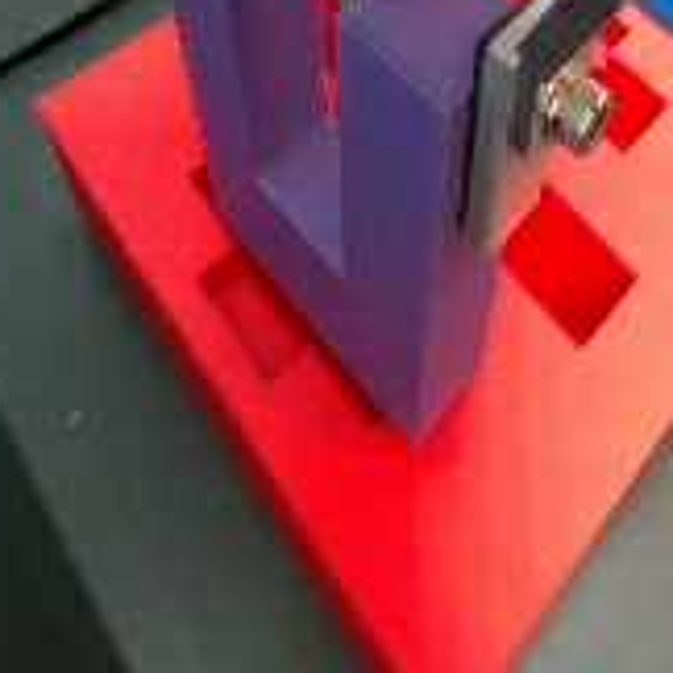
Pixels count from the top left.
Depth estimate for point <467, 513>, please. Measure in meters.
0.194 m
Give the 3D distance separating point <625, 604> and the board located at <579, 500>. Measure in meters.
0.062 m
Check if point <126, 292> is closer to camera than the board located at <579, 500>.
No
